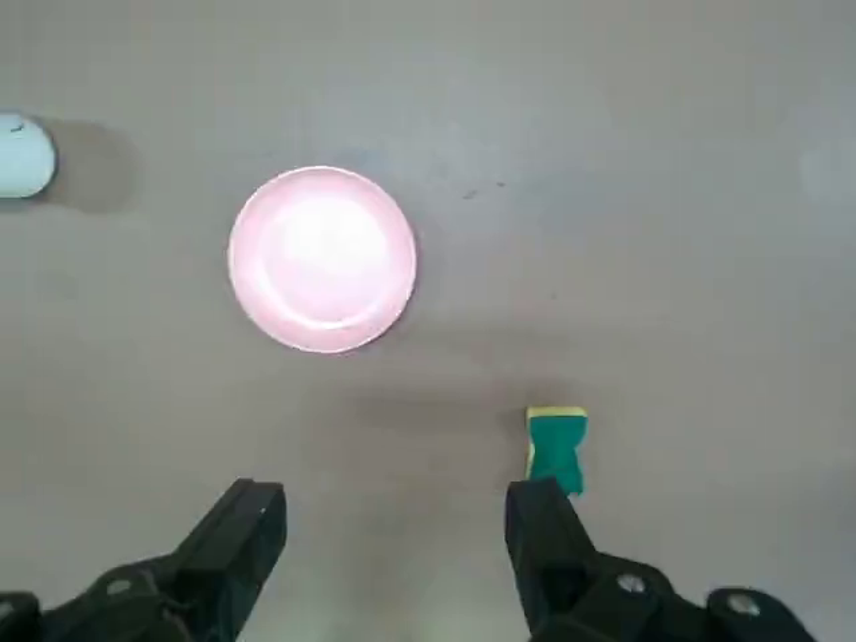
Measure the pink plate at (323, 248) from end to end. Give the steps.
Physical size ≈ 19.9 cm
Endpoints: (229, 260), (415, 260)
Size in the image = 415 − 229 = 186 px
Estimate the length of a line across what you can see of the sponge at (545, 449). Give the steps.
Physical size ≈ 5.1 cm
Endpoints: (529, 449), (576, 450)
Size in the image = √((576 − 529)² + (450 − 449)²) = 47 px
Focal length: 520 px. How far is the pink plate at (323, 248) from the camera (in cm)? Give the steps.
Depth = focal length × physical size ÷ size in the image = 520 × 19.9 ÷ 186 = 55.6 cm
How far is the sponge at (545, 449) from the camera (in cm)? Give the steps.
Depth = focal length × physical size ÷ size in the image = 520 × 5.1 ÷ 47 = 56.4 cm
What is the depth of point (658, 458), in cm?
62.8
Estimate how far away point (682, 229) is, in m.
0.577
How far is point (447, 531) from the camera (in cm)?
64.0
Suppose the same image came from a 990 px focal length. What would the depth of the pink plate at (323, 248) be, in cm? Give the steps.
Depth = focal length × physical size ÷ size in the image = 990 × 19.9 ÷ 186 = 105.9 cm
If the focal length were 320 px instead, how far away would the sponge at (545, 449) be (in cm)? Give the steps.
Depth = focal length × physical size ÷ size in the image = 320 × 5.1 ÷ 47 = 34.7 cm
